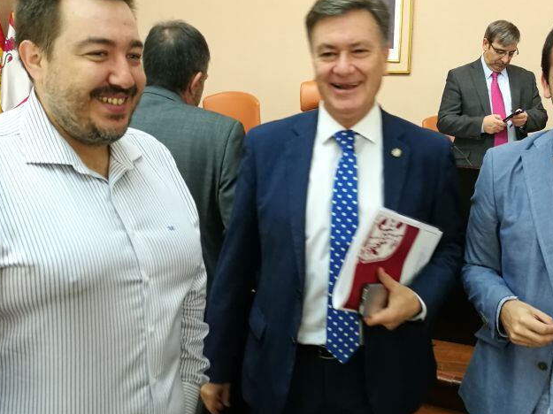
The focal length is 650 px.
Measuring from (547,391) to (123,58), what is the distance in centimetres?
112

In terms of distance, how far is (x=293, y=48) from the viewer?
19.2 ft

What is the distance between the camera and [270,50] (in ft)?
19.3

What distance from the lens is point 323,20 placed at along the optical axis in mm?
1453

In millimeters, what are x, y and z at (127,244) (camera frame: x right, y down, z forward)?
(-249, 65, 1124)

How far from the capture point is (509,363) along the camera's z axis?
1453mm

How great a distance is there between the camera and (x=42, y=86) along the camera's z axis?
1116mm

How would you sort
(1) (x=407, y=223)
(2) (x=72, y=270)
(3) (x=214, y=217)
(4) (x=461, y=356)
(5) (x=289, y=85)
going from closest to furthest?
(2) (x=72, y=270), (1) (x=407, y=223), (3) (x=214, y=217), (4) (x=461, y=356), (5) (x=289, y=85)

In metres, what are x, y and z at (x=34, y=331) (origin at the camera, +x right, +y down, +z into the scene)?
(-0.37, 0.20, 1.04)

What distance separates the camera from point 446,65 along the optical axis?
5.55 m

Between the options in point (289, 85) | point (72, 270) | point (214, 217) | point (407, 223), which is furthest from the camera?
point (289, 85)

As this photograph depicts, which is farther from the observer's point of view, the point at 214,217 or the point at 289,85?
the point at 289,85

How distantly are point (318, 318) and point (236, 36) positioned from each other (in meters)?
4.79

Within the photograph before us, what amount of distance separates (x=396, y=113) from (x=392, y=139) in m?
4.36

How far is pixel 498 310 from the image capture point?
1374mm

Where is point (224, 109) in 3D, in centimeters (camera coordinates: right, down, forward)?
(-38, -72, 497)

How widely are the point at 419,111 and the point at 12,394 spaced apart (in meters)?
5.04

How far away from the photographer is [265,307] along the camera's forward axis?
1529 mm

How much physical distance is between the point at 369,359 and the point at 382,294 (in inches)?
7.2

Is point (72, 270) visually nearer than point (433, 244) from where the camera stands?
Yes

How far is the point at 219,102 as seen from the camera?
4.97 metres

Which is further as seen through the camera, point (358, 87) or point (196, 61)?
point (196, 61)

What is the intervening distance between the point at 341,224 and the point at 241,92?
4127mm
